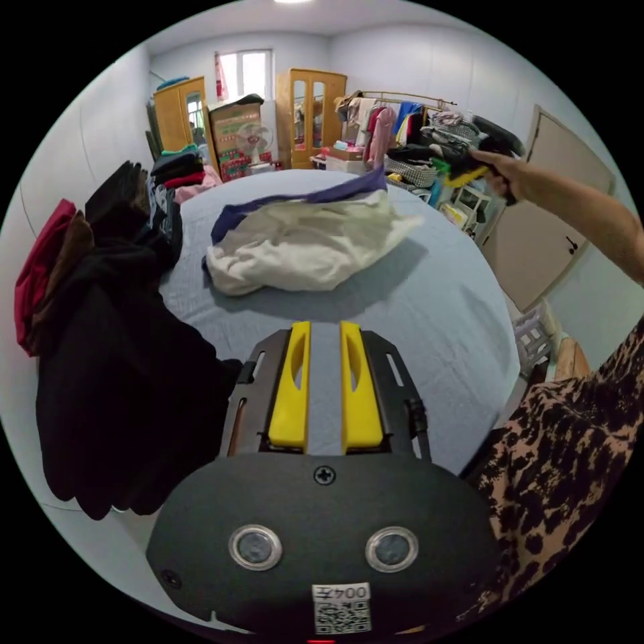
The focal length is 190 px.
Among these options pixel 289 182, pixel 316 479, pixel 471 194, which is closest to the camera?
pixel 316 479

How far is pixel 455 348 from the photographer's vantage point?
300mm

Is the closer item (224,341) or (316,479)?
(316,479)

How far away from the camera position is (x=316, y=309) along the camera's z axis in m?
0.332

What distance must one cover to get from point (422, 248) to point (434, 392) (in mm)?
387

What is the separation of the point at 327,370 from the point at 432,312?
0.774 feet

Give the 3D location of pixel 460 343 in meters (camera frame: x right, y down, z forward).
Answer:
(0.260, 0.028, 0.306)

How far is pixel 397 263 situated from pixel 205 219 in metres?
0.626

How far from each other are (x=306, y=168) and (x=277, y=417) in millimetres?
3541

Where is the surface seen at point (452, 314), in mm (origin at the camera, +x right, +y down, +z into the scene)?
(265, -28, 337)

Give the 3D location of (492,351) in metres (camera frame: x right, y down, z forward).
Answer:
(0.361, 0.049, 0.309)

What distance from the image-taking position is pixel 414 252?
44.0 centimetres

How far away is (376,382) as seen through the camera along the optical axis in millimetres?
81

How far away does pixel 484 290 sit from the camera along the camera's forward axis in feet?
1.298

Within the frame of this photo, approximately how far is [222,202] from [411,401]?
33.01 inches

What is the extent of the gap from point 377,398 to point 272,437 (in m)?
0.045

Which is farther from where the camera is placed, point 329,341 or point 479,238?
point 479,238

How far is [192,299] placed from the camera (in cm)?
33.7

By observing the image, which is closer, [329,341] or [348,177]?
[329,341]

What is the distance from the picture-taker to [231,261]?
0.316 meters

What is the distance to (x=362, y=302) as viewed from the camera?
34.5 centimetres

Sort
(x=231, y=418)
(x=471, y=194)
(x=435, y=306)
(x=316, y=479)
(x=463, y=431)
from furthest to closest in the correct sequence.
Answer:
(x=471, y=194), (x=435, y=306), (x=463, y=431), (x=231, y=418), (x=316, y=479)

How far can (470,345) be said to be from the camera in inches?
12.06
